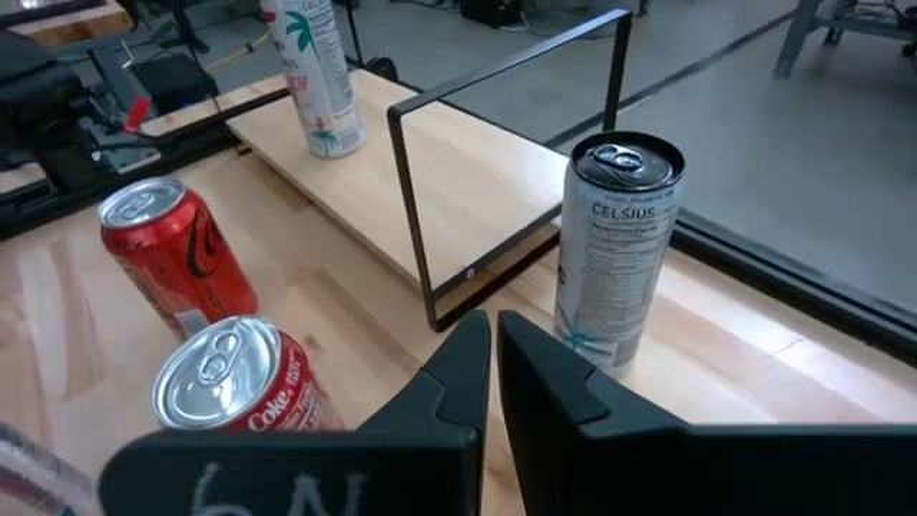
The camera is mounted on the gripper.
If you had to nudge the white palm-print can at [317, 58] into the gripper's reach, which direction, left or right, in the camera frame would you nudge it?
right

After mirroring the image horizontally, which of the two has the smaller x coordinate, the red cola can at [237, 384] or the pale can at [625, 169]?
the pale can

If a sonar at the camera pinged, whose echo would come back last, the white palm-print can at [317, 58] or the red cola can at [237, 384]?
the white palm-print can

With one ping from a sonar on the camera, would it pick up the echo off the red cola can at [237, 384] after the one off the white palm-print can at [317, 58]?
no

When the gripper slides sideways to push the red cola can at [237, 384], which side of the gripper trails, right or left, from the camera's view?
right

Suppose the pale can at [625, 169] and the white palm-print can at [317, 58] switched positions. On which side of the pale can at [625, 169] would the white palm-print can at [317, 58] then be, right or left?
right

